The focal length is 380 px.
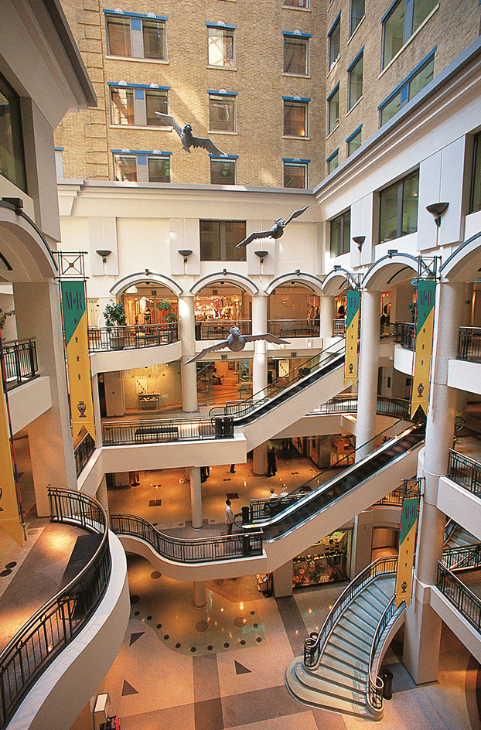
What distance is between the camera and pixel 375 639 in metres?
10.3

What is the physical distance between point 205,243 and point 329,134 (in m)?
7.69

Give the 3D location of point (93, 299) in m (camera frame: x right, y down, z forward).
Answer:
(-6.21, -2.77, 16.00)

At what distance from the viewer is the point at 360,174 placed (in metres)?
12.7

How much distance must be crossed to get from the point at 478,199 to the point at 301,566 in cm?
1298

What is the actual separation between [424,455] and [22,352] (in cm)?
972

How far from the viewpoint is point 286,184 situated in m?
17.6

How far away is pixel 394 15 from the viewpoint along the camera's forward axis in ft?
37.6

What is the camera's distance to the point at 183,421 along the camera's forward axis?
13.0m

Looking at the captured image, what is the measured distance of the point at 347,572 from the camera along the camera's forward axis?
1446cm

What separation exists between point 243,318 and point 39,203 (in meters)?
17.4

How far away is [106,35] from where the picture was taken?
15.2 meters

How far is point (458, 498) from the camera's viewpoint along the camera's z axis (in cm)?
850

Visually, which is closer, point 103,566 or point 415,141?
point 103,566

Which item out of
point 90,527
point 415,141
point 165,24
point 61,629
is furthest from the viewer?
point 165,24

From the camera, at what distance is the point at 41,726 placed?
12.8 ft

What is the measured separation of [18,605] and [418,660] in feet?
33.6

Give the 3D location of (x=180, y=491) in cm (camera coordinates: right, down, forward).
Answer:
(-261, 550, 1644)

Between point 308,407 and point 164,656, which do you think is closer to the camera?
point 164,656

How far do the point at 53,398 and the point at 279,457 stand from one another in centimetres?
1497

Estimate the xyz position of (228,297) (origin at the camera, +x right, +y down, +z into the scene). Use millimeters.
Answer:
(-753, -4252, 23734)

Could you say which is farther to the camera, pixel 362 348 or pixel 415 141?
pixel 362 348

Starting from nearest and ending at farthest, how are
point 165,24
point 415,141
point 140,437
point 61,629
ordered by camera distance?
point 61,629 < point 415,141 < point 140,437 < point 165,24
